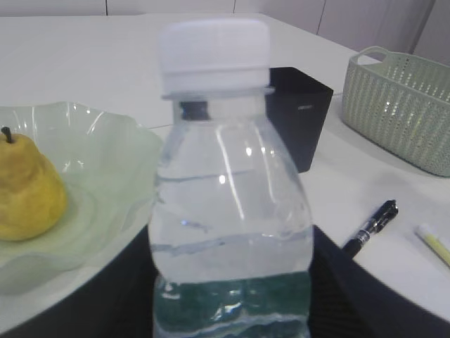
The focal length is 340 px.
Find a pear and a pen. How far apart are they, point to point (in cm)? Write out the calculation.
Pear: pixel (33, 198), depth ≈ 25.4 cm
Pen: pixel (388, 211), depth ≈ 34.5 cm
Offset across the image ≈ 30.2 cm
Depth offset = 34.5 - 25.4 = 9.1 cm
Distance = √(offset across the image² + depth offset²) = √(30.2² + 9.1²) = 31.5 cm
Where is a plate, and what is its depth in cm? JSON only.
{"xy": [103, 155], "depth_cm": 35.1}
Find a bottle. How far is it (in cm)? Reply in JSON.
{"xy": [230, 229], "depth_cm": 9.3}
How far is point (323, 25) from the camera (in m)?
1.301
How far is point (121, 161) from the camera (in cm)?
34.1
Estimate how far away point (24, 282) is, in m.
0.244
